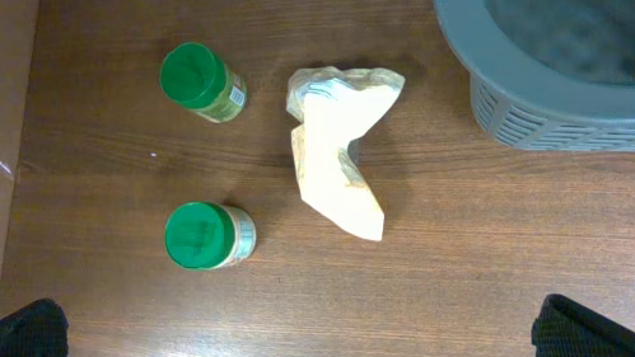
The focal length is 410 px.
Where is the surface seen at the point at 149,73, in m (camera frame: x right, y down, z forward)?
(-0.220, -0.139, 0.545)

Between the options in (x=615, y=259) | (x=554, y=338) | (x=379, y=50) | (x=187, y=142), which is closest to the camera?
(x=554, y=338)

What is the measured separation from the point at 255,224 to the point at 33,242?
1.038 ft

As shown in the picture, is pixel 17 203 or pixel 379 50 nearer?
pixel 379 50

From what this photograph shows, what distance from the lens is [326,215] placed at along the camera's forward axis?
1.379 ft

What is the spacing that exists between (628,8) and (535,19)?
0.084 metres

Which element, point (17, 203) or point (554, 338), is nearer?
point (554, 338)

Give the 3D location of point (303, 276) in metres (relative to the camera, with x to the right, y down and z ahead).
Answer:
(-0.015, 0.107, 0.455)

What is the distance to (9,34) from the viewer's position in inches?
22.28

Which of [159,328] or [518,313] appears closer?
[518,313]

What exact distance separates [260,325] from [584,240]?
0.344 m

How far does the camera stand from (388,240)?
1.434 ft

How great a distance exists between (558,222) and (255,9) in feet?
1.390

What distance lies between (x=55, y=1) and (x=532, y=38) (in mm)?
641

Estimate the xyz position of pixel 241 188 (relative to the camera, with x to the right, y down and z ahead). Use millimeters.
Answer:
(-89, 12, 488)

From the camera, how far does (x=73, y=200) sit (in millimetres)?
547

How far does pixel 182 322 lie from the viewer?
48.3 cm

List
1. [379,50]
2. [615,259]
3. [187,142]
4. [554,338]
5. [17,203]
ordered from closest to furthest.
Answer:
[554,338] < [615,259] < [379,50] < [187,142] < [17,203]

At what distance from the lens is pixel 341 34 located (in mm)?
485

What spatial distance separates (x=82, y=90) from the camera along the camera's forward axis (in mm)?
568

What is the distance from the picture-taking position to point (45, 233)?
0.551 m

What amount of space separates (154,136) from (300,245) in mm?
238

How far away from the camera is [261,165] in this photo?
48.6 cm
